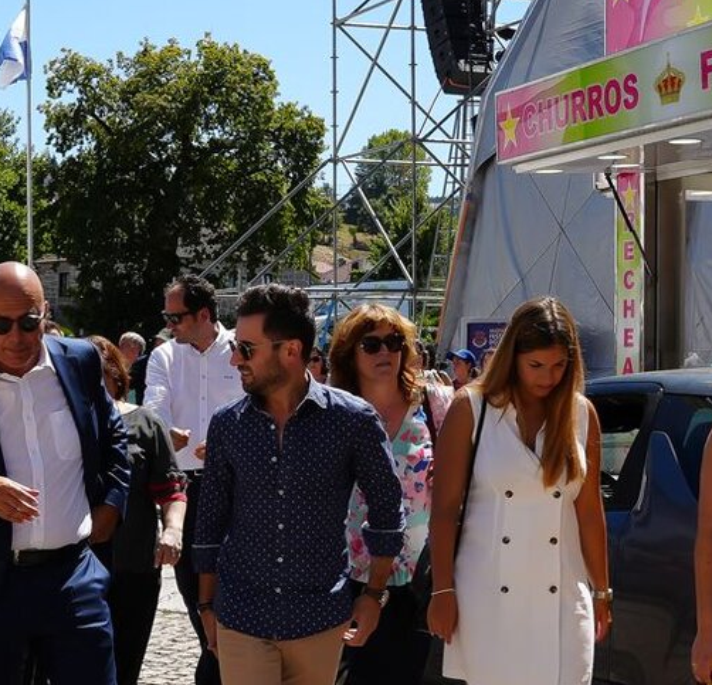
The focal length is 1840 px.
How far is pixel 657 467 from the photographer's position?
6.19m

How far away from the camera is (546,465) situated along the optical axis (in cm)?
529

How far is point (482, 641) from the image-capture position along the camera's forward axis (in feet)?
17.6

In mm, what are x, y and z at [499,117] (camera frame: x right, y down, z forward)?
(1097, -1717, 14157)

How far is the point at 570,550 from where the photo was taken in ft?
17.6

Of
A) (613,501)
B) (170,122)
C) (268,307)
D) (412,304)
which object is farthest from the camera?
(170,122)

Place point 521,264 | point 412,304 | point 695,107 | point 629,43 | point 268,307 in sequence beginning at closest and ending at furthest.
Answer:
1. point 268,307
2. point 695,107
3. point 629,43
4. point 521,264
5. point 412,304

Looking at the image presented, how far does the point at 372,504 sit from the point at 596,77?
25.4 ft

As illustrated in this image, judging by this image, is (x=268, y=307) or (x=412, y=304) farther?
(x=412, y=304)

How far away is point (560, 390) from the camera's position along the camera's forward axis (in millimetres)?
5375

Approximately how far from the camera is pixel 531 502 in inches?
210

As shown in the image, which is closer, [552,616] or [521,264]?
[552,616]

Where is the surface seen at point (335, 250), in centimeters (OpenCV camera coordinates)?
(-34, -151, 3028)

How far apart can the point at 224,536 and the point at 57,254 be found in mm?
50313

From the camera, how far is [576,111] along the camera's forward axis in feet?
42.0

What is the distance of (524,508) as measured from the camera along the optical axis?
533cm

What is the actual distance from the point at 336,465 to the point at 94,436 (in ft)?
2.29

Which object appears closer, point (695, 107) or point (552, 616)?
point (552, 616)

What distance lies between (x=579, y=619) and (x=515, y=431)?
575 mm

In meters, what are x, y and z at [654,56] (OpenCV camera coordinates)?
(1.88, -1.80, 11.74)

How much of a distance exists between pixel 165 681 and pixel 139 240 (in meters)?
42.3

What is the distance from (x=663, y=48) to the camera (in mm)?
11656

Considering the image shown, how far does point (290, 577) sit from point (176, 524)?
3.81 ft
